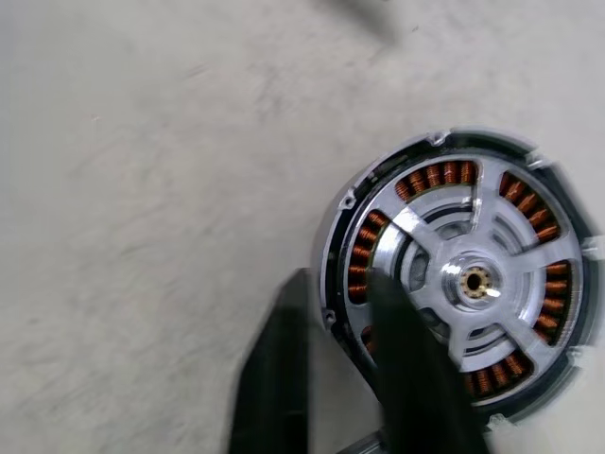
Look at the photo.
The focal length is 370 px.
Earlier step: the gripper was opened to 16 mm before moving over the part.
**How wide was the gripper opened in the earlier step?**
The gripper was opened to 16 mm.

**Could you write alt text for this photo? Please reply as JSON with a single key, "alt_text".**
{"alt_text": "A round electric motor with copper windings and a spoked silver face on a pale grey surface, with dark gripper fingers in front."}

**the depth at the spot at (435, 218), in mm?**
roughly 105 millimetres

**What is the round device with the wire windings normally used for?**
Turning electricity into spinning motion

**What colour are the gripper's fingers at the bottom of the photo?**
Black

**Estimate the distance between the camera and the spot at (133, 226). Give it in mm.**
roughly 129 millimetres

